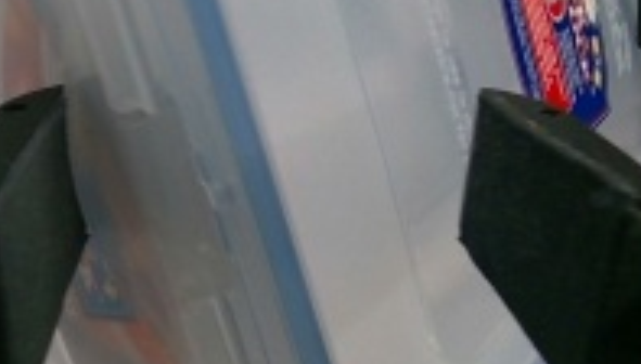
Estimate the distance from the camera to the point at (505, 125). Measure in cm. -> 10.1
Measure the straight-line distance from the point at (522, 167) to the point at (505, 125). Measure in cm. -> 0.7
The point at (232, 225) to the point at (11, 355), how far (cm)? -> 2.9
how far the point at (548, 297) from the point at (499, 112)
Measure in cm. -> 2.7
Find the depth of the point at (522, 167). Measure in cm. -> 9.8
depth of the point at (548, 297)
Measure in cm. -> 9.3
The point at (21, 43) vs the point at (11, 355), which is nearer the lens? -> point at (11, 355)
How far from the camera would you say the point at (499, 112) is (cm)? -> 10.3
